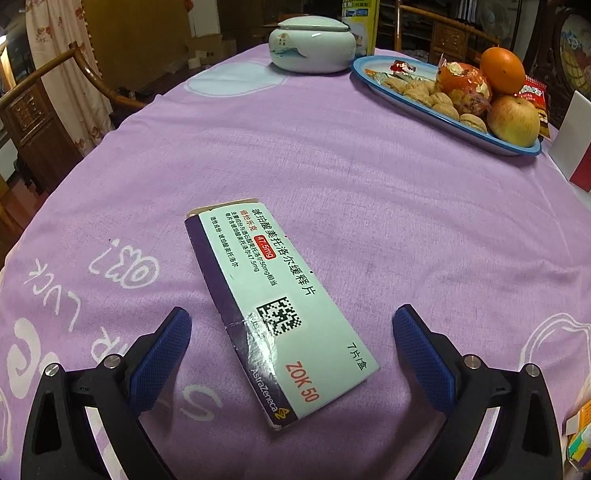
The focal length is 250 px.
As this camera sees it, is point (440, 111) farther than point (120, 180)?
Yes

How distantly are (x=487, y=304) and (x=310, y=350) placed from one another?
11.0cm

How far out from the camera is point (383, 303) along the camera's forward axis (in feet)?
0.38

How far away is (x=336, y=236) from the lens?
139 millimetres

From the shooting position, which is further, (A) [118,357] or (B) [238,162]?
(B) [238,162]

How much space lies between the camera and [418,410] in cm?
8.3

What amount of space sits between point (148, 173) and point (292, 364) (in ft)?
0.60

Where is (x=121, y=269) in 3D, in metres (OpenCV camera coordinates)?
(-0.106, 0.018, 0.125)

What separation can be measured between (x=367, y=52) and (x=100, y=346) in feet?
1.69

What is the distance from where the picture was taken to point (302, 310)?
9.3 centimetres

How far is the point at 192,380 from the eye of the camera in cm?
9.3

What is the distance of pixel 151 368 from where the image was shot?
6.8 cm

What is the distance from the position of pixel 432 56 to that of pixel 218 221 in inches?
50.64

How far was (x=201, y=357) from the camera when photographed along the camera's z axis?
10.0 centimetres

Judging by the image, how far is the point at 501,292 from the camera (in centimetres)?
11.4

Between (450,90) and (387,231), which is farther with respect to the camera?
(450,90)

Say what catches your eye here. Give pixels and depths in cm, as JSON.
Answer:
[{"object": "round tabletop", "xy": [373, 191], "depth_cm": 16.1}]

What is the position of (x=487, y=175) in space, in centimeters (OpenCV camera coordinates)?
(18.2, -6.2, 18.0)
